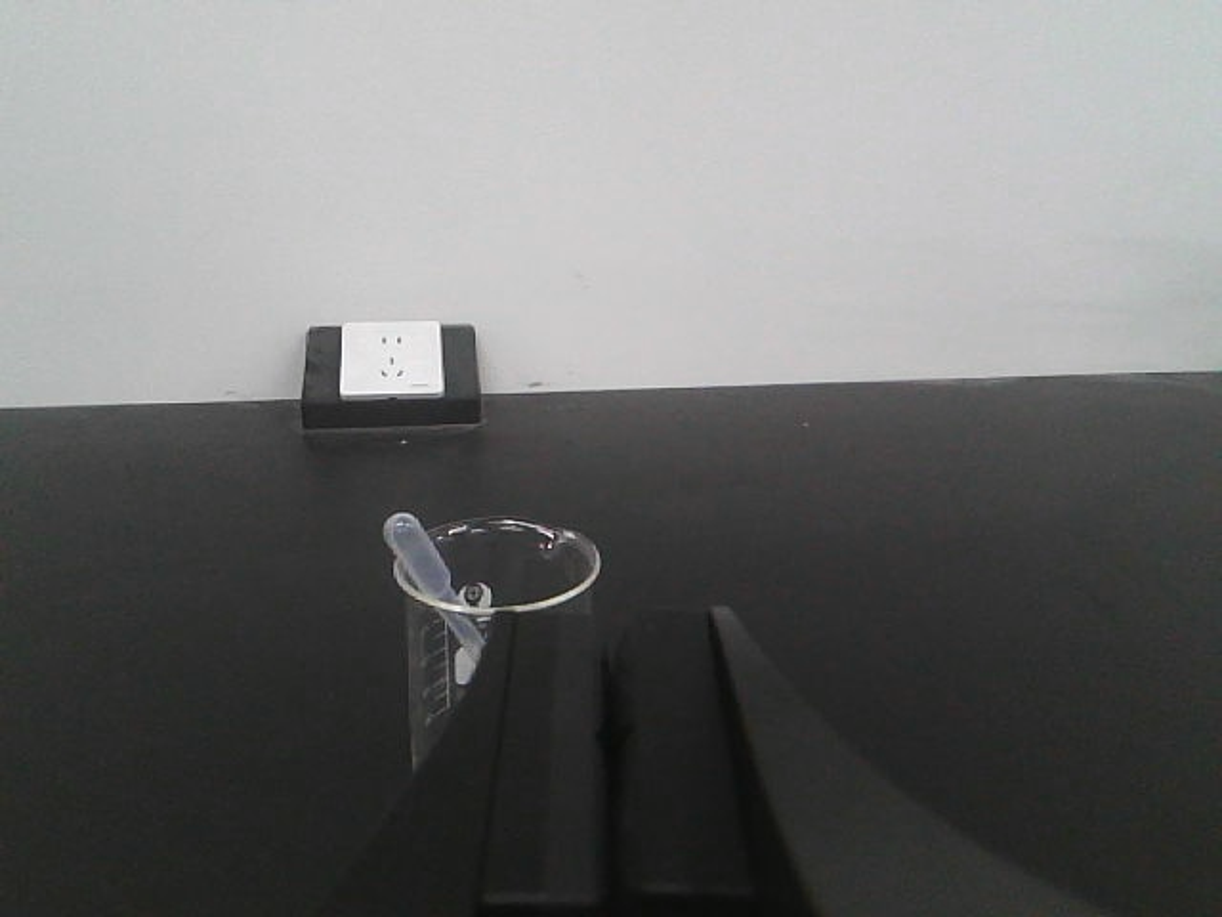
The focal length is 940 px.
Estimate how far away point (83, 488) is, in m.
0.66
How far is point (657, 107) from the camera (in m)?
0.84
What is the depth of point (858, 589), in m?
0.54
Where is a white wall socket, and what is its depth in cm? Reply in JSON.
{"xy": [388, 358], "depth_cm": 82.0}
